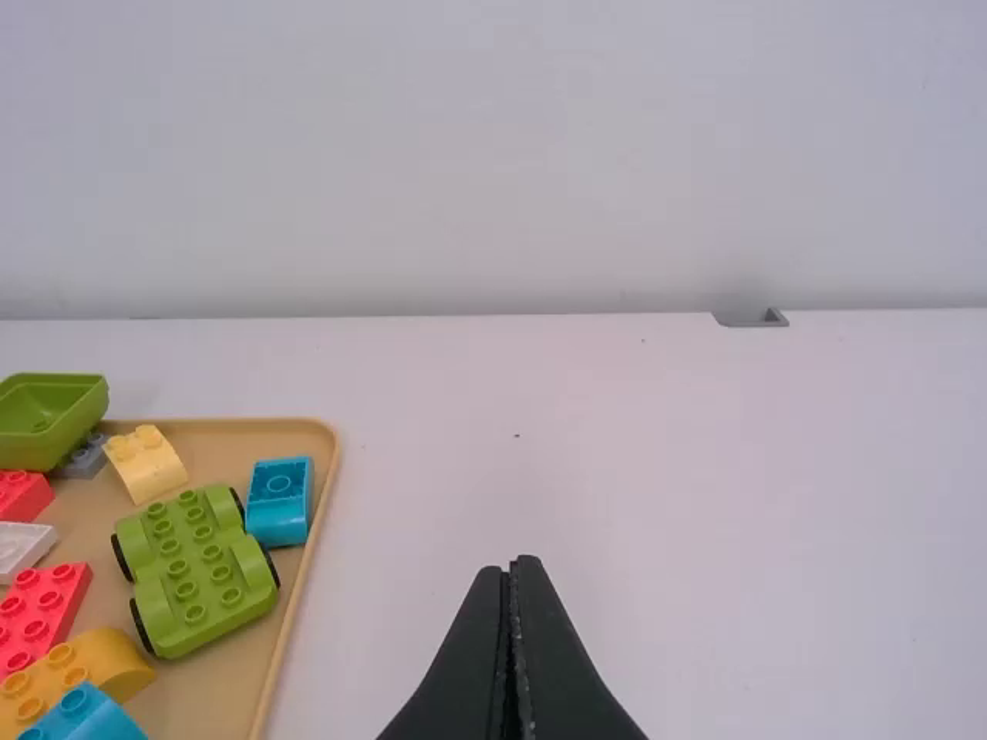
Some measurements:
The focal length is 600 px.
If this photo were printed on thin paper and viewed from the back against a light, which side would the blue brick at pixel 279,497 be on, right or left?
(A) right (B) left
-> A
After spinning the image half a turn, is the blue brick at pixel 279,497 on the left-hand side?
(A) yes (B) no
-> B
